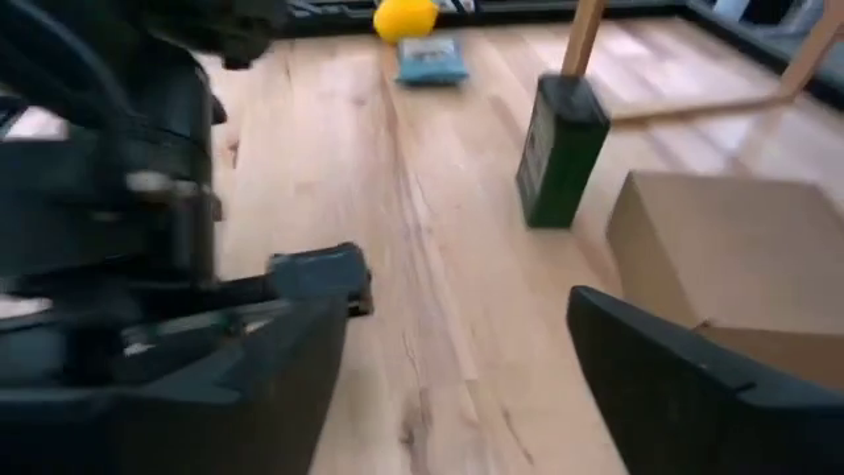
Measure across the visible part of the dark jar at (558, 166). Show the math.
Physical size ≈ 9.3 cm
Edges: (545, 227), (580, 76)
Size in the image = √((580 − 545)² + (227 − 76)²) = 155 px
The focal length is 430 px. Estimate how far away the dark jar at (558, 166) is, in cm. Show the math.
Depth = focal length × physical size / size in the image = 430 × 9.3 / 155 = 25.8 cm
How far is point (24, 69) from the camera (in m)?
0.123
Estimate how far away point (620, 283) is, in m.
0.253
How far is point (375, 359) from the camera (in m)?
0.216
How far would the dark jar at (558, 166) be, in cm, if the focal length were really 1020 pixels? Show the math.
Depth = focal length × physical size / size in the image = 1020 × 9.3 / 155 = 61.2 cm
